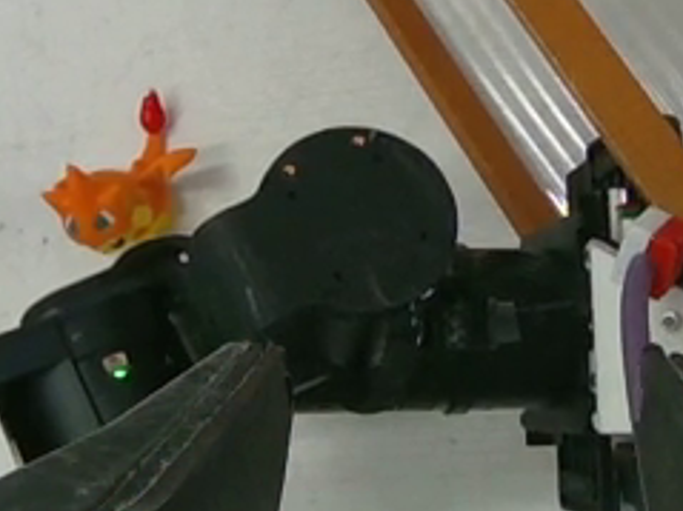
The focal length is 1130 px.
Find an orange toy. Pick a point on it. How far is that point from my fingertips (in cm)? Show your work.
Where the fingertips would meet: pixel (441, 286), depth ≈ 14.9 cm
Orange toy: pixel (110, 206), depth ≈ 50.7 cm
Forward = object depth - fingertip depth = 50.7 - 14.9 = 35.8 cm
Right of the fingertips ≈ -15.6 cm
Down from the fingertips ≈ 0.9 cm
Total distance = sqrt(forward^2 + right^2 + down^2) = sqrt(35.8^2 + (-15.6)^2 + 0.9^2) = 39.1 cm
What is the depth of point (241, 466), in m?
0.11
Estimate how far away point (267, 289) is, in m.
0.30
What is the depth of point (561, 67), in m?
0.38
